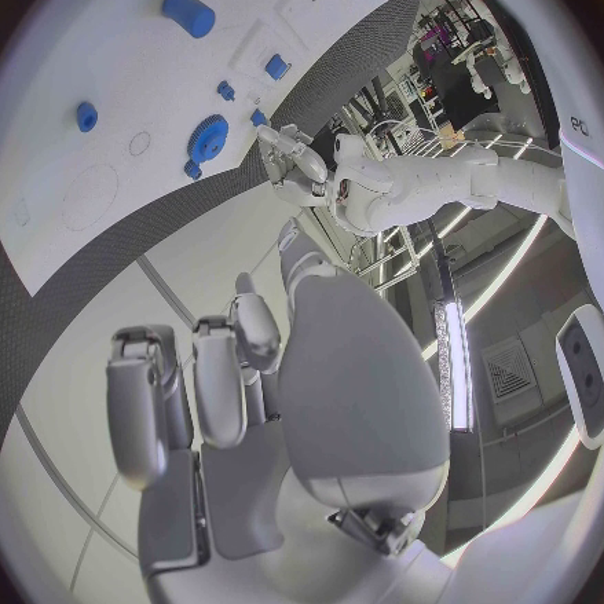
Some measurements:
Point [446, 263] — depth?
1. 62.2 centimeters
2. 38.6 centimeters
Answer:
1.
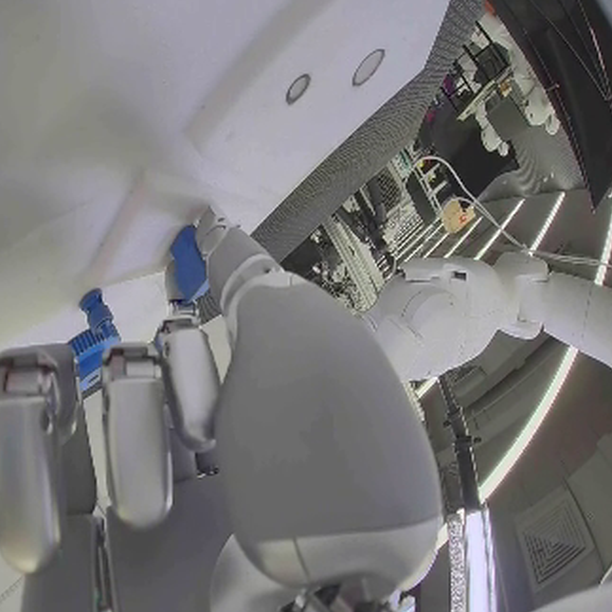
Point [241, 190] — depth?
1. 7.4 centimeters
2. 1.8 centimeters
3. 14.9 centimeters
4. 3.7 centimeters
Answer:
3.
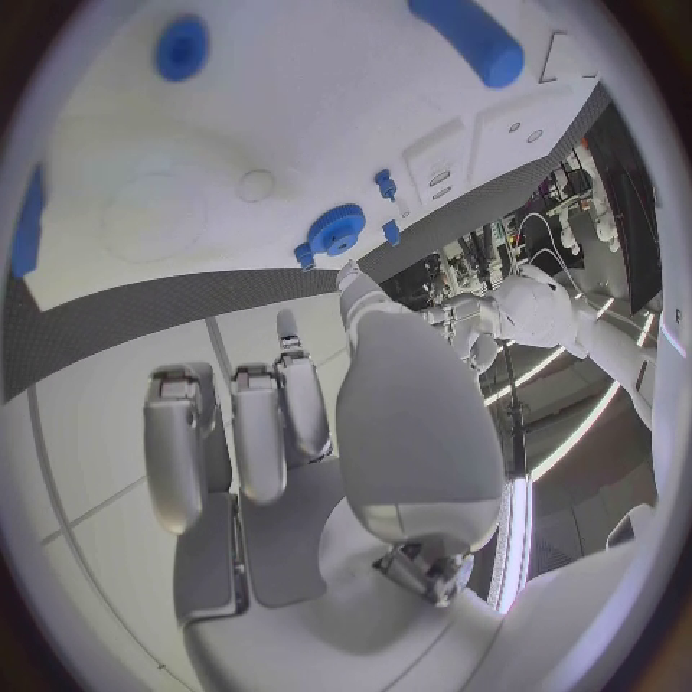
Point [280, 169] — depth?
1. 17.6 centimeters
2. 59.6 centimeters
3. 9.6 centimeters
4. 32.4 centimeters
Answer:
3.
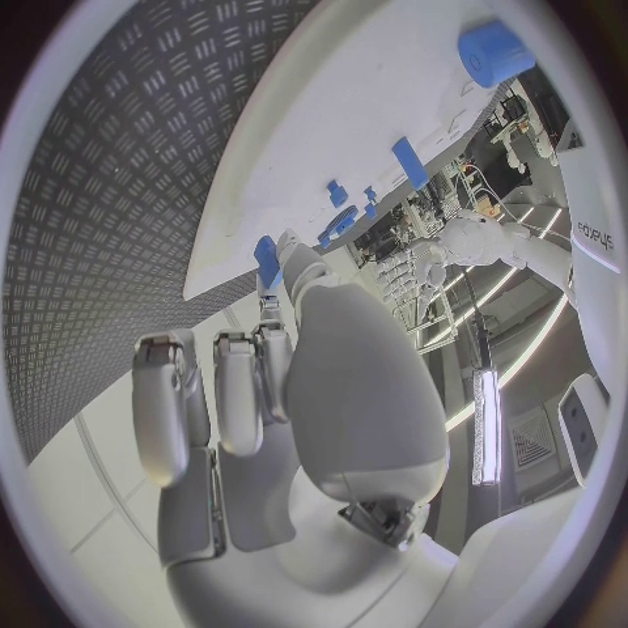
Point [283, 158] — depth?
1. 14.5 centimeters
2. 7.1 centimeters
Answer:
2.
